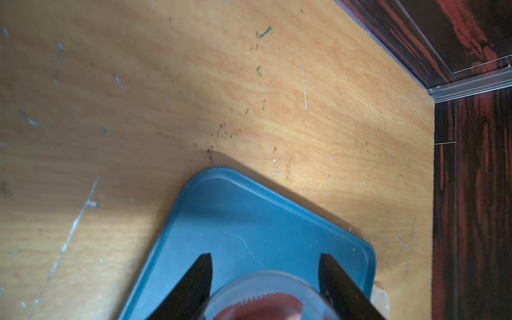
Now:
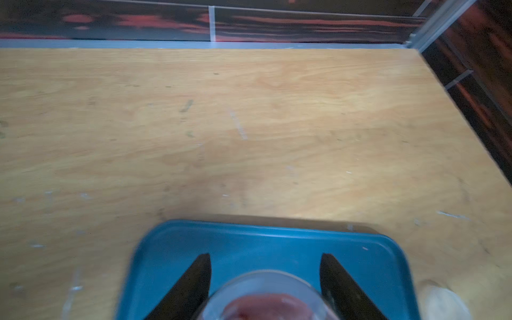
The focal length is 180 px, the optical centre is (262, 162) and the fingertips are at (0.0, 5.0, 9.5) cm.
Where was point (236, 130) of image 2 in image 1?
[302, 95]
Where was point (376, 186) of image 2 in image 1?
[374, 203]
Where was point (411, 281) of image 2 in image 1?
[372, 282]
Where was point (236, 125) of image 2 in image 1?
[303, 89]
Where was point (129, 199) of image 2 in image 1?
[178, 116]
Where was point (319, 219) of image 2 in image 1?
[335, 215]
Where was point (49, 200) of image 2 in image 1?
[63, 61]
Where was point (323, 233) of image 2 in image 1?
[334, 228]
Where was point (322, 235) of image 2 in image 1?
[333, 229]
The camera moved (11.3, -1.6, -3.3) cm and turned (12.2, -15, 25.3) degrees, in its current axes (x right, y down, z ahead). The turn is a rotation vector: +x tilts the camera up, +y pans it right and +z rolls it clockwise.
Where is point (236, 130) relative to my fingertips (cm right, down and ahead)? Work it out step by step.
Match in image 1: (302, 95)
Lens distortion: small
Without the rotation = (302, 95) rotated by (-12.2, 15, -25.3) degrees = (324, 111)
Parallax in x = 324 - 236 = 88 px
Pixels from centre = 324 - 262 = 62 px
Depth = (focal length * move right - pixels from centre * move ahead) / parallax = (180 * 11.3 - 62 * (-3.3)) / 88 = (2034 - (-204.6)) / 88 = 2238.6 / 88 = 25.4 cm
Right of the camera: about -3.6 cm
Down from the camera: about -4.2 cm
Offset = (right, down, depth) - fingertips = (-3.6, -4.2, 25.4) - (0.0, 5.0, 9.5) = (-3.6, -9.2, 15.9) cm
Between the fingers? no
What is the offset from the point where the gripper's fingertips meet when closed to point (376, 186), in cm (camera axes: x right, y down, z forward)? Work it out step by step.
Match in image 1: (374, 203)
Lens distortion: small
Without the rotation = (374, 203) rotated by (-12.2, 15, -25.3) degrees = (481, 178)
Parallax in x = 481 - 376 = 105 px
Pixels from centre = 481 - 262 = 219 px
Depth = (focal length * move right - pixels from centre * move ahead) / parallax = (180 * 11.3 - 219 * (-3.3)) / 105 = (2034 - (-722.7)) / 105 = 2756.7 / 105 = 26.3 cm
Right of the camera = (x - centre x) * depth / focal length = (376 - 262) * 26.3 / 180 = 16.7 cm
Down from the camera = (y - centre y) * depth / focal length = (186 - 162) * 26.3 / 180 = 3.5 cm
Offset = (right, down, depth) - fingertips = (16.7, 3.5, 26.3) - (0.0, 5.0, 9.5) = (16.7, -1.5, 16.8) cm
Between the fingers? no
